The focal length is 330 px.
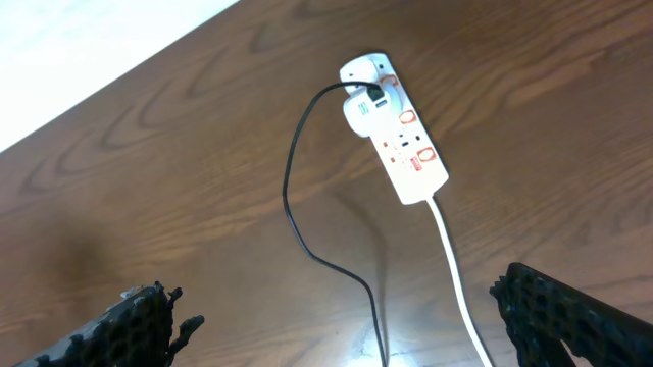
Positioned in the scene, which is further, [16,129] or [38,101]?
[16,129]

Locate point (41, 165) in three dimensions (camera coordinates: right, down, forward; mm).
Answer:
(-544, -31, 632)

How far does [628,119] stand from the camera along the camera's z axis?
0.375 meters

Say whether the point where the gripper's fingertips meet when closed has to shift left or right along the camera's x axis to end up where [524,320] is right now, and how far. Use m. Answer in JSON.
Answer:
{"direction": "right", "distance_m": 0.051}

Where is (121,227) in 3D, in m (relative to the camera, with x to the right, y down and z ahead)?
(-0.344, 0.079, 0.561)

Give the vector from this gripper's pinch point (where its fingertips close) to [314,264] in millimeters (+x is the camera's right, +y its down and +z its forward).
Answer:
(-12, 80, 365)

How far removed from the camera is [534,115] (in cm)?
40.4

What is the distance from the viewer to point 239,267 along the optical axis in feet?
1.614

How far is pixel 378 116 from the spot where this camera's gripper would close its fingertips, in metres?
0.334

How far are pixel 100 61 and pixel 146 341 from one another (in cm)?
62.1

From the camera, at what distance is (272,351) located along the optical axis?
18.22 inches

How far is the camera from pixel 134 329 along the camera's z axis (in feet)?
0.259

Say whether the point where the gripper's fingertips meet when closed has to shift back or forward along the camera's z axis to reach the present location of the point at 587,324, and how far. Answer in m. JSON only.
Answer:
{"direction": "back", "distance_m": 0.032}

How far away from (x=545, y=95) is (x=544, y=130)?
0.148ft

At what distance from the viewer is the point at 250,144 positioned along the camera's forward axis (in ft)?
1.673

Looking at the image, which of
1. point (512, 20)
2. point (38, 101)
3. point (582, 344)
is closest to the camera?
point (582, 344)

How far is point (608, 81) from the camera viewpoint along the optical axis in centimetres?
38.6

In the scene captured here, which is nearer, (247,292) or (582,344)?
(582,344)

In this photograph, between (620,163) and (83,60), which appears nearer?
(620,163)

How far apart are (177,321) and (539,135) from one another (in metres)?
0.573

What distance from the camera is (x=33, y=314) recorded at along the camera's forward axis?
59.6 cm

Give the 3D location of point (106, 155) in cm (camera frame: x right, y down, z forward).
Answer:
(-38.8, -4.7, 58.9)

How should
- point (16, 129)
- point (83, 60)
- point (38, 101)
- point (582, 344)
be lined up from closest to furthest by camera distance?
point (582, 344) < point (83, 60) < point (38, 101) < point (16, 129)

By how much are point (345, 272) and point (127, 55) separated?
0.511 m

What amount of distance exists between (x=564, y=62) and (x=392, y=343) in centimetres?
40.9

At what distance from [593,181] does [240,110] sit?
0.478 m

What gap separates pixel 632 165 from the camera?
369 millimetres
